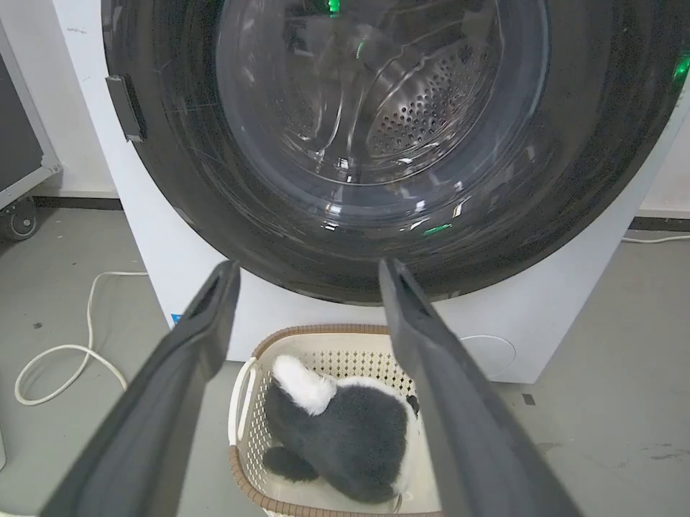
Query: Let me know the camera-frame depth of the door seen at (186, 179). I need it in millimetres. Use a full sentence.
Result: The camera sees the door seen at (186, 179) at a depth of 360 millimetres.
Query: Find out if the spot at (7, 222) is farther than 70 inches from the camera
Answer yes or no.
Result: no
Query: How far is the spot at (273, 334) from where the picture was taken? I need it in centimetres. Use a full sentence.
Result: Relative to the camera, the spot at (273, 334) sits at a depth of 49.6 centimetres.
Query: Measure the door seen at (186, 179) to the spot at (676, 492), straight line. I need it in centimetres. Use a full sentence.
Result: The estimated distance from the spot at (676, 492) to the door seen at (186, 179) is 77.0 centimetres.
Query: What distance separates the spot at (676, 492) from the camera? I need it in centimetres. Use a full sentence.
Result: The spot at (676, 492) sits 49.9 centimetres from the camera.
